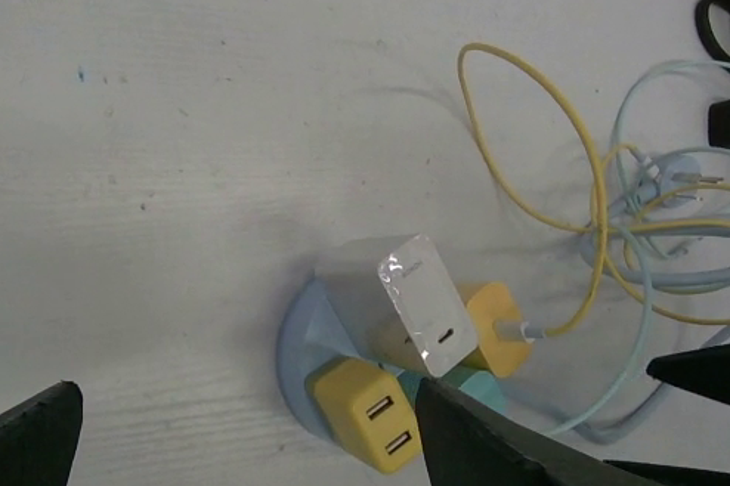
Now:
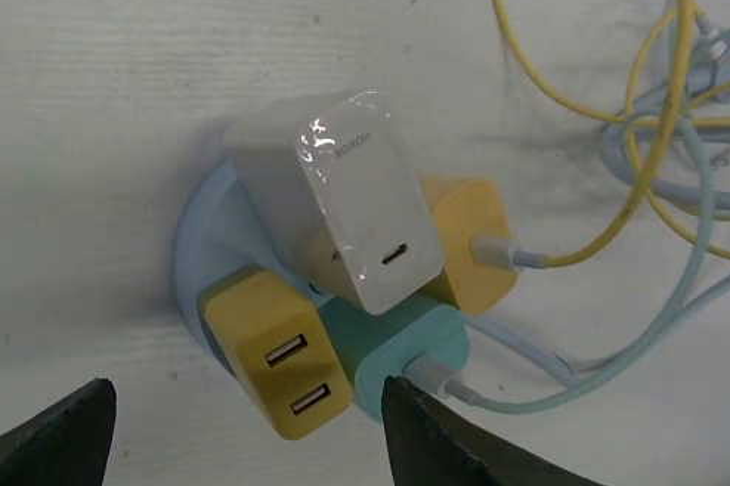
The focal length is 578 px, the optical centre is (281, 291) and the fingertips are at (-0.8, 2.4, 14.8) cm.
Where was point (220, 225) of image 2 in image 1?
[315, 329]
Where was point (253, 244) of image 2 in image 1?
[338, 341]
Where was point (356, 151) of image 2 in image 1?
[415, 272]
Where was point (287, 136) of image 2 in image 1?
[369, 266]
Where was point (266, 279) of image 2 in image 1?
[354, 364]
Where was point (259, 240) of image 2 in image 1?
[342, 338]
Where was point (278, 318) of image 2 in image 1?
[371, 385]
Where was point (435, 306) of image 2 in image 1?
[474, 372]
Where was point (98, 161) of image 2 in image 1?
[224, 292]
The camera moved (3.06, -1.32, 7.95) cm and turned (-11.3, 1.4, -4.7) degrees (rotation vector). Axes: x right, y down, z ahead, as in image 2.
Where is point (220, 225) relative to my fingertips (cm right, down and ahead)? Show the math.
Match in image 1: (315, 329)
Lens distortion: small
Corrected for the turn = (315, 329) rotated by (11.3, -1.4, 4.7) degrees = (302, 217)
Disparity in x = 302 - 220 = 82 px
Pixels from centre = 302 - 281 = 21 px
Depth = (focal length × move right - pixels from centre × move ahead) / disparity = (578 × 3.06 - 21 × 7.95) / 82 = (1768.68 - 166.95) / 82 = 1601.73 / 82 = 19.5 cm
Right of the camera = (x - centre x) × depth / focal length = (220 - 281) × 19.5 / 578 = -2.1 cm
Down from the camera = (y - centre y) × depth / focal length = (225 - 291) × 19.5 / 578 = -2.2 cm
Offset = (right, down, depth) - fingertips = (-2.1, -2.2, 19.5) - (-0.8, 2.4, 14.8) = (-1.3, -4.6, 4.7) cm
Would closing now pinch that exact spot? no
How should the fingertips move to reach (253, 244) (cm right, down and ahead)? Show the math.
Match in image 1: (338, 341)
Lens distortion: small
Corrected for the turn = (338, 341) rotated by (11.3, -1.4, 4.7) degrees = (324, 231)
Disparity in x = 324 - 253 = 71 px
Pixels from centre = 324 - 281 = 43 px
Depth = (focal length × move right - pixels from centre × move ahead) / disparity = (578 × 3.06 - 43 × 7.95) / 71 = (1768.68 - 341.85) / 71 = 1426.83 / 71 = 20.1 cm
Right of the camera = (x - centre x) × depth / focal length = (253 - 281) × 20.1 / 578 = -1.0 cm
Down from the camera = (y - centre y) × depth / focal length = (244 - 291) × 20.1 / 578 = -1.6 cm
Offset = (right, down, depth) - fingertips = (-1.0, -1.6, 20.1) - (-0.8, 2.4, 14.8) = (-0.2, -4.0, 5.3) cm
Would closing now pinch that exact spot? no
